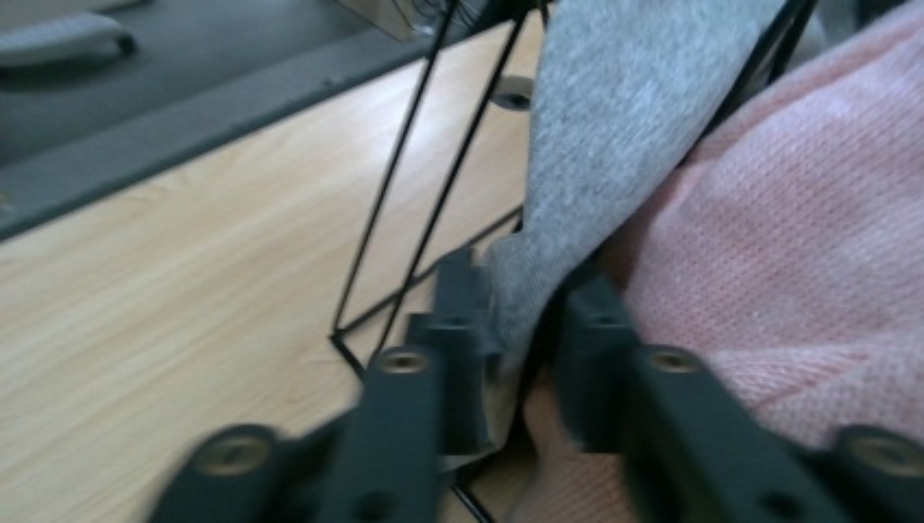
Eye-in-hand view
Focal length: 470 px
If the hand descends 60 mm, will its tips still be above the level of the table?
Yes
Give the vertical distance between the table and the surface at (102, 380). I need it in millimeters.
Approx. 0 mm
